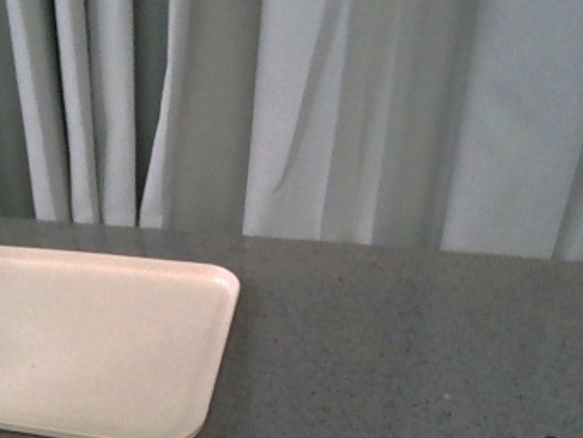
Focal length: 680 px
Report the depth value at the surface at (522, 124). In camera coordinates, the surface at (522, 124) has a depth of 60.2 centimeters.
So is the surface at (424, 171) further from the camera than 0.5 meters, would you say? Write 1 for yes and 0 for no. 1
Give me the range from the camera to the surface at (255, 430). The surface at (255, 430) appears at a camera distance of 43.5 centimeters.
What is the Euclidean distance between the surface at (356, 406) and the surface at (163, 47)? The distance from the surface at (356, 406) to the surface at (163, 47) is 34.9 centimeters.
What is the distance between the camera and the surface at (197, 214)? The distance between the lens and the surface at (197, 214) is 69.3 centimeters.
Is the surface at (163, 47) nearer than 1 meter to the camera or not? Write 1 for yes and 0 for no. 1
